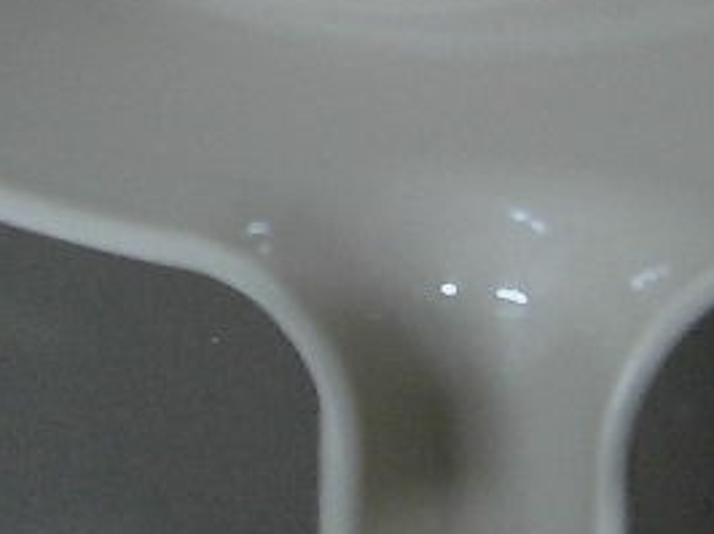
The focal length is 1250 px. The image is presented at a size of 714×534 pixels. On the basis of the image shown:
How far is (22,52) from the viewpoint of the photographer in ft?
0.53

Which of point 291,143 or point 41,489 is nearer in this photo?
point 291,143

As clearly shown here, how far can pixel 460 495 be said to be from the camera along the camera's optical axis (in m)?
0.16

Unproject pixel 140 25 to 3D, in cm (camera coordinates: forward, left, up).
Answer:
(16.7, 2.9, 3.3)

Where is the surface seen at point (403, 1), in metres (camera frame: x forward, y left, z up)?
(0.169, -0.006, 0.036)

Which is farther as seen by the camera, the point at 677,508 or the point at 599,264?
the point at 677,508

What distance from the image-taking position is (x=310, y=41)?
168mm

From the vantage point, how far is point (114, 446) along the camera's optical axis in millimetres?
200

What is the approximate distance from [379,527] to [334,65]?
60 millimetres

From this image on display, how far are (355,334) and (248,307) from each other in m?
0.04

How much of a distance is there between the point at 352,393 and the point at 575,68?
5.2cm

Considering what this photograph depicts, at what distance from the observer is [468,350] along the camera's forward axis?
15.4cm

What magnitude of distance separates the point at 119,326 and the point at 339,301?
0.05 metres

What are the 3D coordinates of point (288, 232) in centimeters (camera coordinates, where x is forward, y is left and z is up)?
(15.1, 0.8, 0.4)

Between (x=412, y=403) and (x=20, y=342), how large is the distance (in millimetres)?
71

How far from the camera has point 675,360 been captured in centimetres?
19.2

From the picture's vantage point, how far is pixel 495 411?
0.512 feet

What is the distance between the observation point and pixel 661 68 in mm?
163

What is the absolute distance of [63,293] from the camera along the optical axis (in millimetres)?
191
